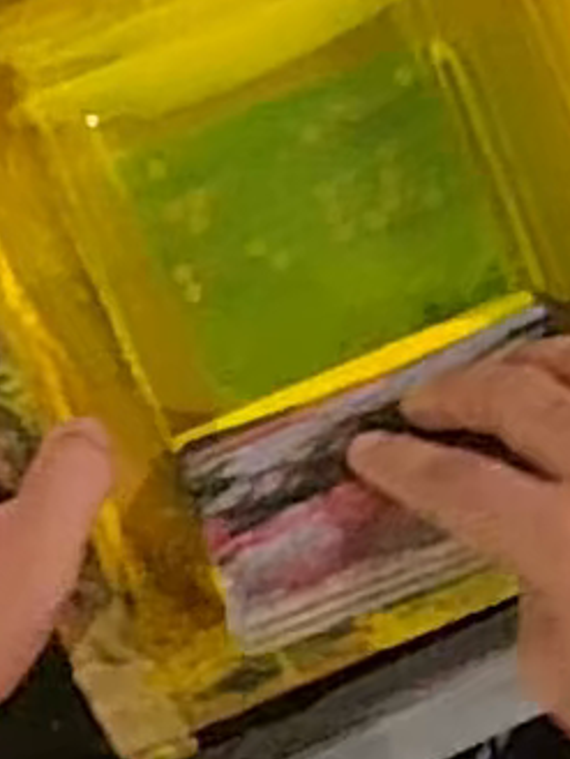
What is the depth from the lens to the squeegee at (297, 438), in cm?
47.5
